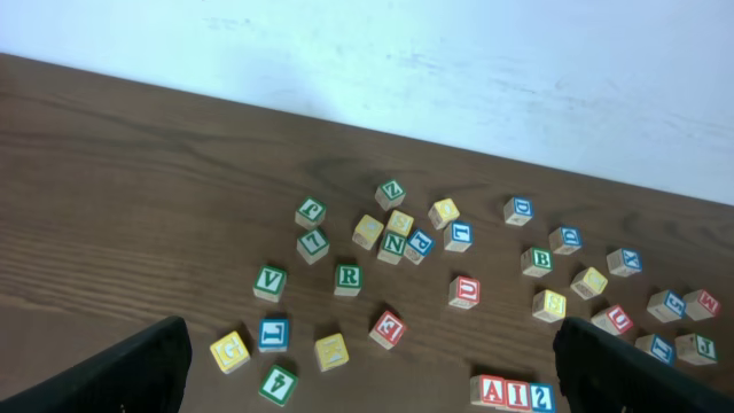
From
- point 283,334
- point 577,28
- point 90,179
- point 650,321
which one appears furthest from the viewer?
point 650,321

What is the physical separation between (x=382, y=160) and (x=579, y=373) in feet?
1.71

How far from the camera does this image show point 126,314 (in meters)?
0.41

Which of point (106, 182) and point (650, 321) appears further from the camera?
point (650, 321)

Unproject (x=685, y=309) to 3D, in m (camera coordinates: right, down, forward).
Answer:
(0.449, 0.146, 0.525)

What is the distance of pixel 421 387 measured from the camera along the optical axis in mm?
435

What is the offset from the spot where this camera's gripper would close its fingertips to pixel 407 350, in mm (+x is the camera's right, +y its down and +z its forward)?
(47, 141, 357)

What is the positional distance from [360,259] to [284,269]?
0.326 ft

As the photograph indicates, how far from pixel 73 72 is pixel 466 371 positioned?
707mm

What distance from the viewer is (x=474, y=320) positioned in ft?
1.60

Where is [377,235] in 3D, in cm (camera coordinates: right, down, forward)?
(1.1, 3.8, 49.0)

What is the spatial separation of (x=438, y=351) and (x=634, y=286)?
1.123 feet

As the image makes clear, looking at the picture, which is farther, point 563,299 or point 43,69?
point 43,69

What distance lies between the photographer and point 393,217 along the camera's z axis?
50.8cm

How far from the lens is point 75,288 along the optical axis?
41.6cm

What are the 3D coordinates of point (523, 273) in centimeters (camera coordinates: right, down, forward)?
(22.2, 9.7, 53.7)

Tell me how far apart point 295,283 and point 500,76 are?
392 mm

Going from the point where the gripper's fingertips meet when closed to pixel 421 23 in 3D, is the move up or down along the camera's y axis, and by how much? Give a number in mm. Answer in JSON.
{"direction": "up", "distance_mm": 260}

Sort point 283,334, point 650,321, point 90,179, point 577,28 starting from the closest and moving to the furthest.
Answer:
point 283,334
point 577,28
point 90,179
point 650,321

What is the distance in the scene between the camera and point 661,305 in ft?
1.73

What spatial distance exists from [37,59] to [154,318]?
1.516 ft

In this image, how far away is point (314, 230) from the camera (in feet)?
1.56

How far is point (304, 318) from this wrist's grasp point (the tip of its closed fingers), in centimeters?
37.5

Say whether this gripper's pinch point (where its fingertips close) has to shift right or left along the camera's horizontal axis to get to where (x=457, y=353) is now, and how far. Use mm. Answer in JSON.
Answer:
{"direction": "right", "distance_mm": 109}

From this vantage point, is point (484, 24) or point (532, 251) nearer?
point (484, 24)

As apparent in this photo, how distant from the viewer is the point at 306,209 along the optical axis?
48.9 cm

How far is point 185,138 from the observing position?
54.2cm
